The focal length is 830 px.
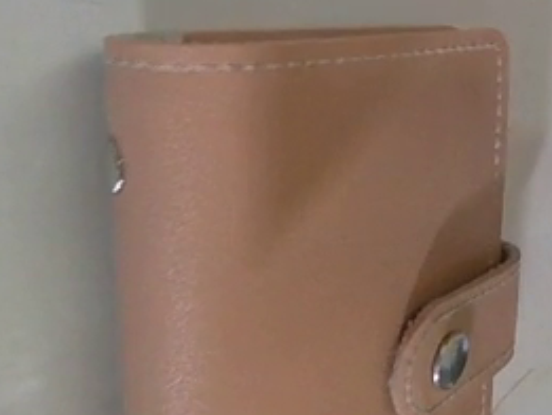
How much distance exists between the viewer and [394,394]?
0.130 metres

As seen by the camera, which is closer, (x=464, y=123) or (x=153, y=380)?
(x=153, y=380)

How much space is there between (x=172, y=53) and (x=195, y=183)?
1.5cm

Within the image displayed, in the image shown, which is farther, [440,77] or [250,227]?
[440,77]

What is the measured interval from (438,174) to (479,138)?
0.013 meters

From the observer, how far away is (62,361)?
0.393ft

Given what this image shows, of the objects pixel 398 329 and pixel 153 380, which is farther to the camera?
pixel 398 329

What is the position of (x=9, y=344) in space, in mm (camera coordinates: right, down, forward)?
(-34, 18, 115)

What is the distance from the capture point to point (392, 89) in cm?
11.8

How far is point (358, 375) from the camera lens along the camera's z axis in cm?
12.4

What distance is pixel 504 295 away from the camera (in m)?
0.147

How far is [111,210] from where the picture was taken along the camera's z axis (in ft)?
0.395

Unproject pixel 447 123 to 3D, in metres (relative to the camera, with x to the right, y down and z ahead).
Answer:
(0.027, -0.013, 0.129)

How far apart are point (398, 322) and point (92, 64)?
5.8 cm

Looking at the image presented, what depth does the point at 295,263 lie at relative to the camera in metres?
0.111

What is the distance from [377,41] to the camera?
0.115m

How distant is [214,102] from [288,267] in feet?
0.081

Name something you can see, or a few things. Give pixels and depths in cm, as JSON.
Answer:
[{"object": "card holder", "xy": [301, 280], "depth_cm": 11.3}]
